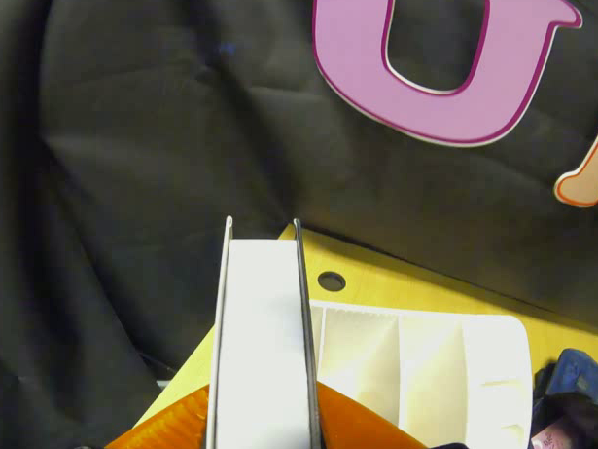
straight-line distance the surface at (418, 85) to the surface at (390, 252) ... 34.6 cm
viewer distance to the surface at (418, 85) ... 32.2 cm
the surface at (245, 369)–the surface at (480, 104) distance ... 36.7 cm
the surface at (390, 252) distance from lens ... 56.2 cm
